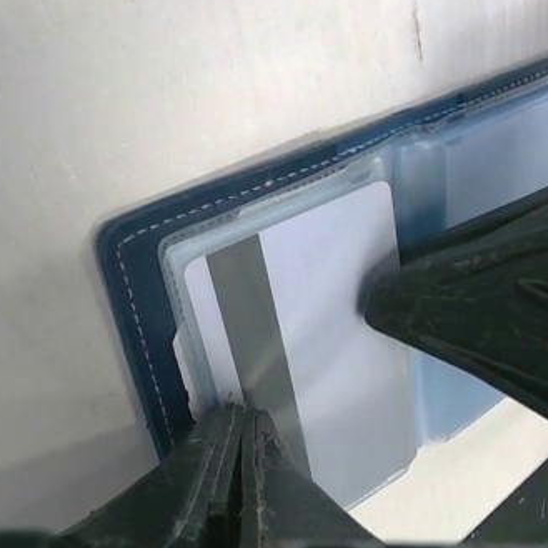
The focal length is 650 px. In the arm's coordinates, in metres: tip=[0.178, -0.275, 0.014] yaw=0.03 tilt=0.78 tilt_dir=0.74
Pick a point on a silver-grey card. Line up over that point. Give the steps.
Silver-grey card: at (313, 330)
Spot straight below the gripper: (225, 403)
Offset right in the picture ~ 0.022 m
Offset up in the picture ~ 0.014 m
Picture right, in the arm's axes = (cos(yaw), sin(yaw)) = (cos(0.03), sin(0.03)) = (1.000, 0.030)
Picture up, in the arm's axes = (-sin(yaw), cos(yaw)) = (-0.030, 1.000)
Move = offset right * picture right + offset up * picture up = 0.022 * (1.000, 0.030) + 0.014 * (-0.030, 1.000) = (0.022, 0.015) m
New position = tip + move = (0.178, -0.275) + (0.022, 0.015) = (0.200, -0.260) m
Distance to move = sqrt(0.022**2 + 0.015**2) = 0.027 m
Lined up already (within 0.02 m)? 0.027 >= 0.02, so no
